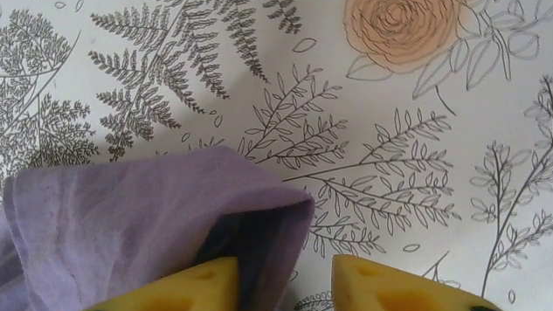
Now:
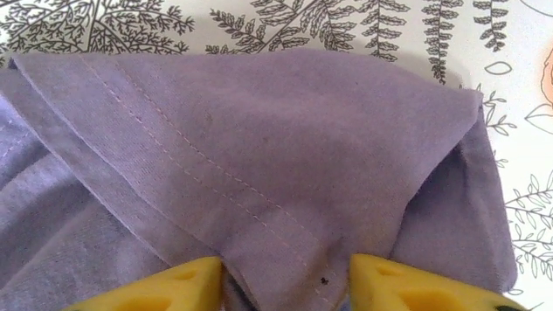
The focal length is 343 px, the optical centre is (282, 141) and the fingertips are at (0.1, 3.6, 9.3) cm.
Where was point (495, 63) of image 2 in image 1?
[300, 42]
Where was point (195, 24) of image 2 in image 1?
[90, 108]
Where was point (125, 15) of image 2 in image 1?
[53, 119]
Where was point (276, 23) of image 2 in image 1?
[134, 85]
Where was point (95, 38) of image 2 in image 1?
[42, 140]
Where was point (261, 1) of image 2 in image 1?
[122, 75]
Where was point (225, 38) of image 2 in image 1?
[109, 110]
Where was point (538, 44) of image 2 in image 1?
[331, 11]
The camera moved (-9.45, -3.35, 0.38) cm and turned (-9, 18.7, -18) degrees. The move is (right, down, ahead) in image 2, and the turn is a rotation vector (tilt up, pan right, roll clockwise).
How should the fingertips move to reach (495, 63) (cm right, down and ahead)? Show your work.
Same point in image 1: (300, 42)
Lens distortion: small
Without the rotation = (300, 42) rotated by (9, -18.7, 18) degrees = (227, -29)
Shift in x = 227 - 495 = -268 px
Pixels from centre = 227 - 282 = -55 px
Depth = (focal length * move right - pixels from centre * move ahead) / shift = (343 * (-9.45) - (-55) * 0.38) / (-268) = (-3241.35 - (-20.9)) / (-268) = -3220.45 / (-268) = 12.0 cm
Right of the camera: about 7.6 cm
Down from the camera: about -2.8 cm
From the fingertips = (right, down, depth) - fingertips = (7.6, -2.8, 12.0) - (0.1, 3.6, 9.3) = (7.5, -6.4, 2.7) cm
Between the fingers? no
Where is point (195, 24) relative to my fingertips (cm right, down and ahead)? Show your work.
Same point in image 1: (90, 108)
Lens distortion: small
Without the rotation = (90, 108) rotated by (9, -18.7, 18) degrees = (-73, -67)
Shift in x = -73 - 195 = -268 px
Pixels from centre = -73 - 282 = -355 px
Depth = (focal length * move right - pixels from centre * move ahead) / shift = (343 * (-9.45) - (-355) * 0.38) / (-268) = (-3241.35 - (-134.9)) / (-268) = -3106.45 / (-268) = 11.6 cm
Right of the camera = (x - centre x) * depth / focal length = (195 - 282) * 11.6 / 343 = -2.9 cm
Down from the camera = (y - centre y) * depth / focal length = (24 - 141) * 11.6 / 343 = -4.0 cm
From the fingertips = (right, down, depth) - fingertips = (-2.9, -4.0, 11.6) - (0.1, 3.6, 9.3) = (-3.0, -7.6, 2.3) cm
Between the fingers? no
